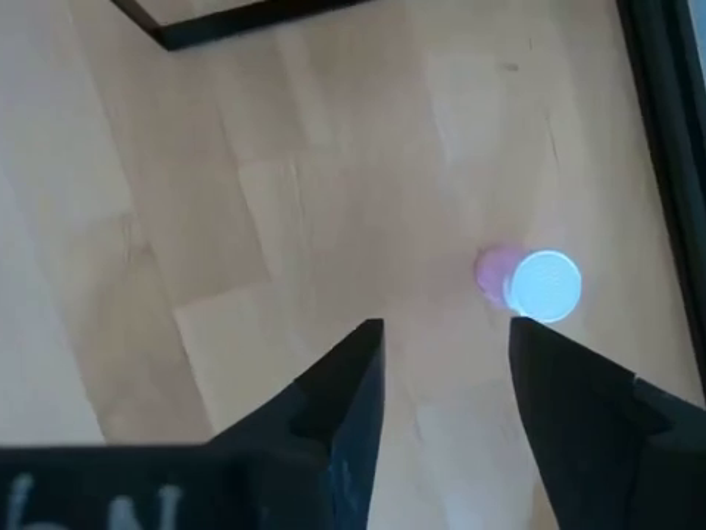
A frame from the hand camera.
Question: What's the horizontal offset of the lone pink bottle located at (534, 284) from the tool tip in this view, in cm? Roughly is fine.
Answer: Right by 4 cm

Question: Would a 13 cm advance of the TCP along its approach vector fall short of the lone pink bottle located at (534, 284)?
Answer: No

